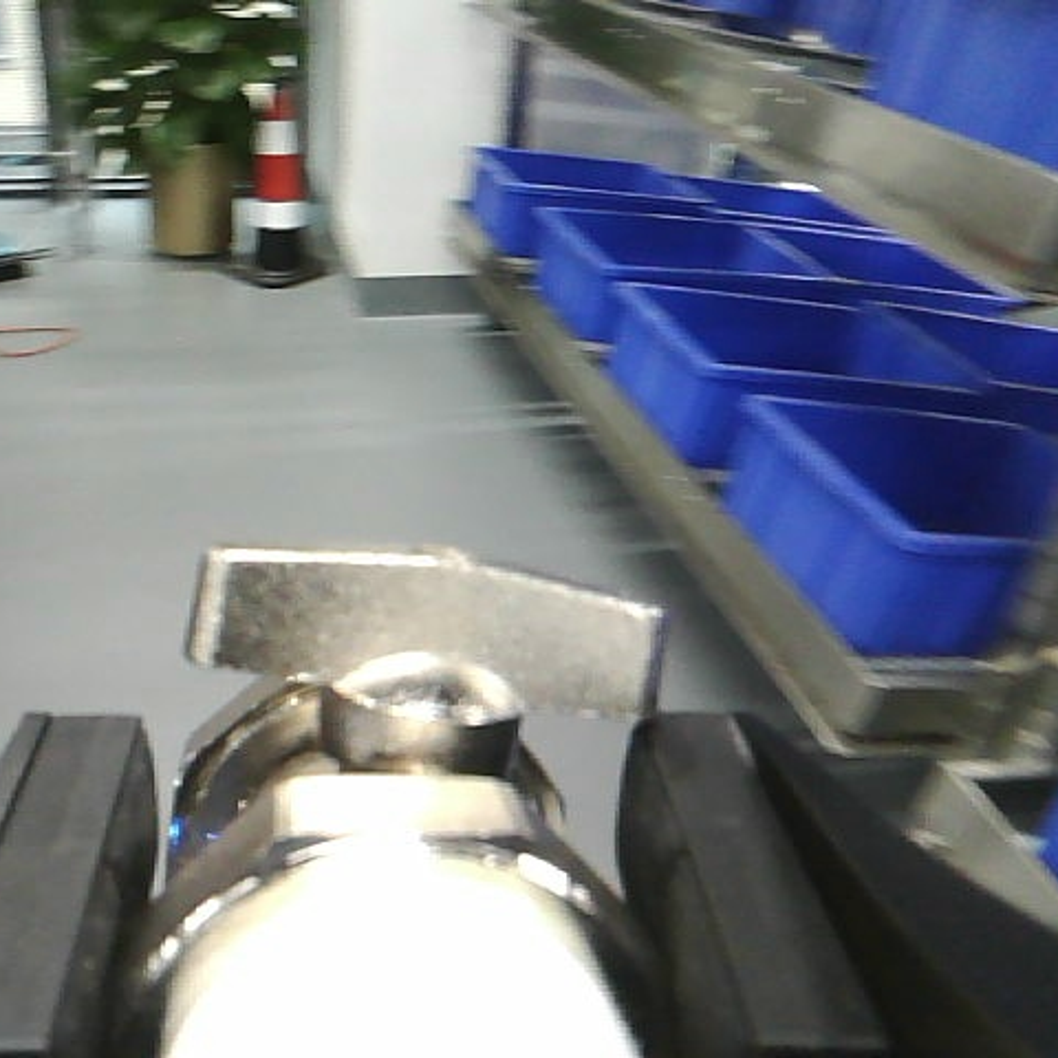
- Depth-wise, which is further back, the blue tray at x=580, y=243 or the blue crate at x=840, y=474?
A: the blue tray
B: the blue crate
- A
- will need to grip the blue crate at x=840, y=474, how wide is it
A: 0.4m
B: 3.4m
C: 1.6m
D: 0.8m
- A
